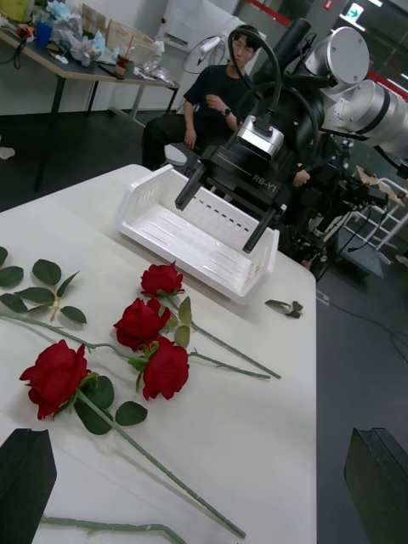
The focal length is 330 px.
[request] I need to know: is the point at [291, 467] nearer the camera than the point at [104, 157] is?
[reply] Yes
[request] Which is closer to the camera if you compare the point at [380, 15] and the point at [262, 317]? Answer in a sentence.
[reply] The nearer one is the point at [262, 317].
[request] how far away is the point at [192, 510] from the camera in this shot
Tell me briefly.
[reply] Around 40.6 cm.
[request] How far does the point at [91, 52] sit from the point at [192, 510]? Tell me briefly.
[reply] roughly 231.8 cm
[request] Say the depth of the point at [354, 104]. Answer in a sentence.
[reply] That's 41.6 cm.
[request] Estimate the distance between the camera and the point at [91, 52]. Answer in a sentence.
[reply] The depth is 195.5 cm.
